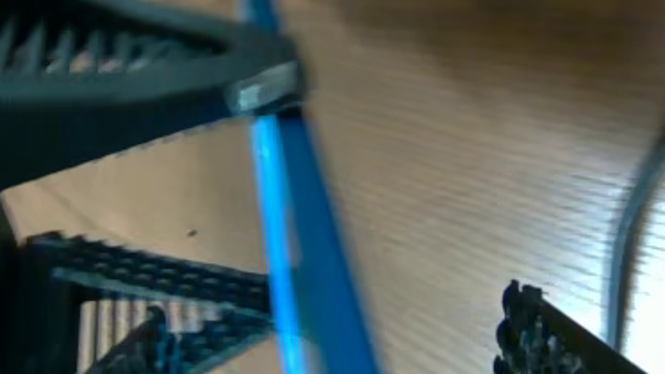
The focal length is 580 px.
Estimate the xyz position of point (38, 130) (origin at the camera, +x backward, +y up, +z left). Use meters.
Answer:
(-0.078, 0.008, 0.041)

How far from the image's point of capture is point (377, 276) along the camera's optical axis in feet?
0.847

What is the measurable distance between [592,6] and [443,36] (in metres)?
0.054

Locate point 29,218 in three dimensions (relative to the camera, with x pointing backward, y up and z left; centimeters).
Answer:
(-63.9, -3.4, 33.8)

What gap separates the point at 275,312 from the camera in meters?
0.149

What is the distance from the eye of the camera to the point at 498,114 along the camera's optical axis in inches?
7.84

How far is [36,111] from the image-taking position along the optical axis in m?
0.077

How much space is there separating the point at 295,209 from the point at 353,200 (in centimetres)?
17.2

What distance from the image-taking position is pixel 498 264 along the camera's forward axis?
8.36 inches

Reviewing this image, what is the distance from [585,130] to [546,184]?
0.88 inches

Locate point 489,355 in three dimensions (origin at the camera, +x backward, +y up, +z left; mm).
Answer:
(-224, -63, -59)

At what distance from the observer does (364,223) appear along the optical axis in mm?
257

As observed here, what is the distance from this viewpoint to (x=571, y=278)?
7.60 inches

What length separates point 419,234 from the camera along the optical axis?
0.774 feet

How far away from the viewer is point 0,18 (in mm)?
103

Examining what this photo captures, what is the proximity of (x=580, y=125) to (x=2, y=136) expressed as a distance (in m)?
0.160

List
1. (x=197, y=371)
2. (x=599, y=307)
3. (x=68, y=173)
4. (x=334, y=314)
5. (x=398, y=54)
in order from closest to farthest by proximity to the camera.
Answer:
(x=334, y=314) → (x=197, y=371) → (x=599, y=307) → (x=398, y=54) → (x=68, y=173)

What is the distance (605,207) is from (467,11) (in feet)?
0.259

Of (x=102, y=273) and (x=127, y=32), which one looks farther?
(x=102, y=273)

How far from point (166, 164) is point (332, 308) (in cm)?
32.4

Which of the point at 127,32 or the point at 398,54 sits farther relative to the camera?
the point at 398,54

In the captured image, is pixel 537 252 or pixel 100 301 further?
pixel 537 252

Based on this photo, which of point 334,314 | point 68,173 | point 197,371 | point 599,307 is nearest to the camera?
point 334,314
